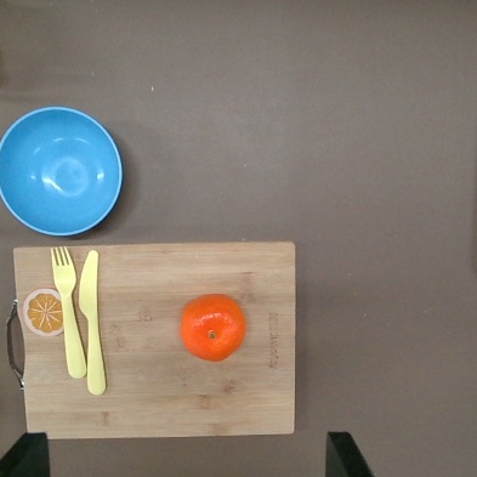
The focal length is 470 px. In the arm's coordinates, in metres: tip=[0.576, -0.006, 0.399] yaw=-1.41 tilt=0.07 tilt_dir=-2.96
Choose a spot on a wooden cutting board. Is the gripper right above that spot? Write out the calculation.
Wooden cutting board: pixel (164, 392)
Going straight down, the gripper lands at: (209, 266)
Offset right in the image ≈ -0.058 m
Offset up in the image ≈ -0.154 m
Image right, in the arm's axes = (cos(yaw), sin(yaw)) = (cos(-1.41), sin(-1.41)) = (0.160, -0.987)
Image up, in the arm's axes = (-sin(yaw), cos(yaw)) = (0.987, 0.160)
Move = offset right × image right + offset up × image up = -0.058 × (0.160, -0.987) + (-0.154) × (0.987, 0.160) = (-0.161, 0.033) m
Target = tip + move = (0.576, -0.006) + (-0.161, 0.033) = (0.415, 0.027) m
Distance to move = √((-0.161)² + 0.033²) = 0.164 m
Lined up (within 0.02 m)? 0.164 ≥ 0.02, so no
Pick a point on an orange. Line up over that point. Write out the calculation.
Orange: pixel (213, 325)
Going straight down, the gripper lands at: (209, 266)
Offset right in the image ≈ 0.003 m
Offset up in the image ≈ -0.054 m
Image right, in the arm's axes = (cos(yaw), sin(yaw)) = (cos(-1.41), sin(-1.41)) = (0.160, -0.987)
Image up, in the arm's axes = (-sin(yaw), cos(yaw)) = (0.987, 0.160)
Move = offset right × image right + offset up × image up = 0.003 × (0.160, -0.987) + (-0.054) × (0.987, 0.160) = (-0.053, -0.012) m
Target = tip + move = (0.576, -0.006) + (-0.053, -0.012) = (0.523, -0.018) m
Distance to move = √((-0.053)² + (-0.012)²) = 0.054 m
Lined up to begin with (within 0.02 m)? 0.054 ≥ 0.02, so no
